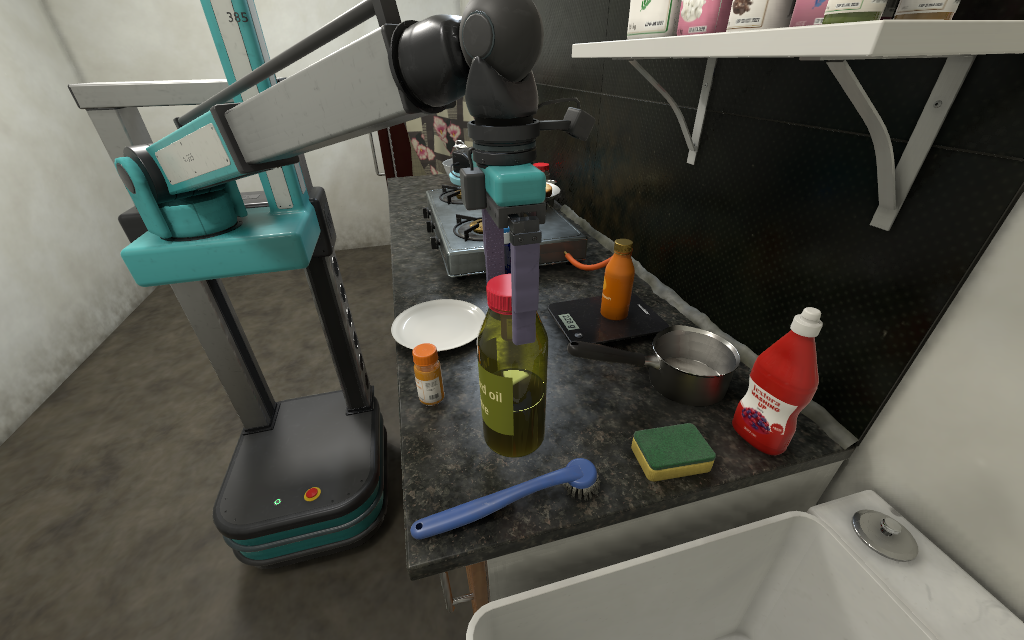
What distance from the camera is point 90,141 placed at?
2.604 m

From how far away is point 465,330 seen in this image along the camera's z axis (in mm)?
869

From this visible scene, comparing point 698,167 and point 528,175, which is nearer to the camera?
point 528,175

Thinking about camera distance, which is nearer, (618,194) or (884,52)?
(884,52)

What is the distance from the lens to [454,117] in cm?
231.9

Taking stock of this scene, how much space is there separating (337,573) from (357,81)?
144.8 centimetres

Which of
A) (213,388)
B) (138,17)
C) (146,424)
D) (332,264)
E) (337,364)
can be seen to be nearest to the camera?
(332,264)

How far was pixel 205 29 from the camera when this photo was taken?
263.4 centimetres

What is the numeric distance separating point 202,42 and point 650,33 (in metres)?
3.255

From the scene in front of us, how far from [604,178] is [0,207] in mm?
2806

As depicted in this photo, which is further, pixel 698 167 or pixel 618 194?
pixel 618 194

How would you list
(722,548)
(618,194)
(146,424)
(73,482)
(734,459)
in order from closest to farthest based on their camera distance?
(722,548) < (734,459) < (618,194) < (73,482) < (146,424)

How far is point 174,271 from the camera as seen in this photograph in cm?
88.8

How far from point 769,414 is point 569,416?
11.10 inches

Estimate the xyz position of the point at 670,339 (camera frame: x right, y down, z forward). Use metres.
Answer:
(0.292, 0.036, 0.759)

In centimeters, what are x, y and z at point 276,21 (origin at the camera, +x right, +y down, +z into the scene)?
(-154.5, -195.9, 270.2)

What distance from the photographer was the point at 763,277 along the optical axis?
71.8 centimetres

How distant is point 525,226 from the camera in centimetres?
37.3

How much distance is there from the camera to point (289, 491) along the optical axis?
50.10 inches

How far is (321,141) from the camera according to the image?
20.10 inches

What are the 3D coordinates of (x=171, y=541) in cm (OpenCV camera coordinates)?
(-117.6, 76.5, 142.2)

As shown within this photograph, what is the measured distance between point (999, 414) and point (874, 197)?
281 mm

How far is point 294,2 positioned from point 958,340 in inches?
141.55
